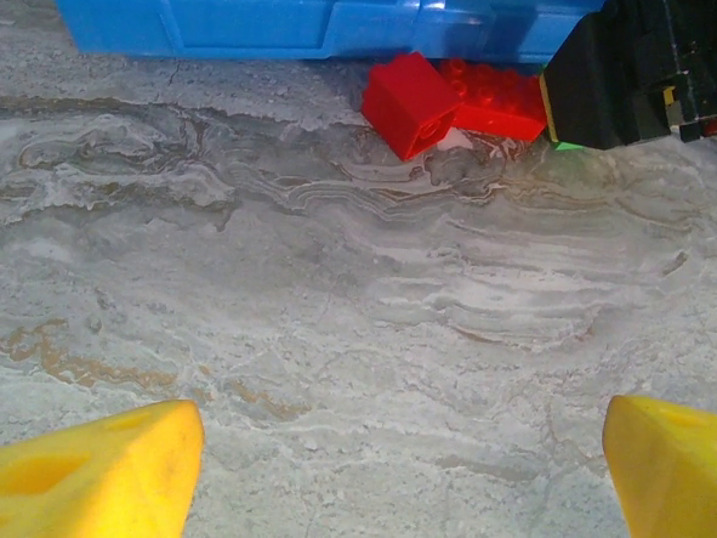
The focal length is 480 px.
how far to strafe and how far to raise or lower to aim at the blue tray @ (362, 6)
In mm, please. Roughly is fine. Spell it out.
eighteen millimetres left / seventy-eight millimetres up
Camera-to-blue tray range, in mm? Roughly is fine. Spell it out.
two hundred eighteen millimetres
